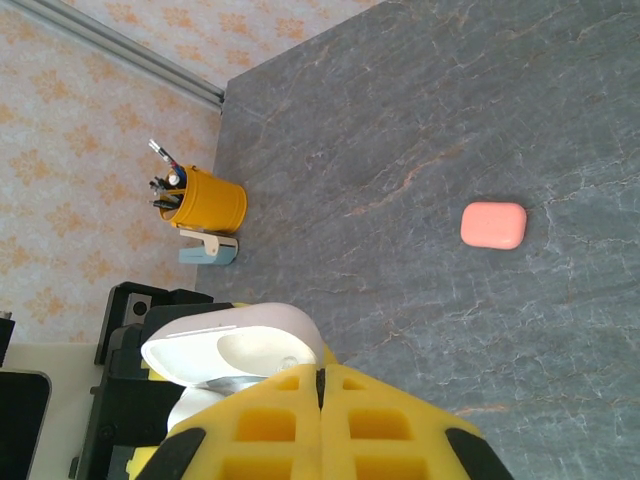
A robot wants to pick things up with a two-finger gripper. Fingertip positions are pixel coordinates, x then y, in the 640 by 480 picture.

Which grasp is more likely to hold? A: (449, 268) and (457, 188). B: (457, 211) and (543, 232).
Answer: B

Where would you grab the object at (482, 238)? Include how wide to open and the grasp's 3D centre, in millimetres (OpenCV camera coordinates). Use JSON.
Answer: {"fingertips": [[490, 259], [500, 195]], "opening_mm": 65, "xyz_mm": [170, -10, 385]}

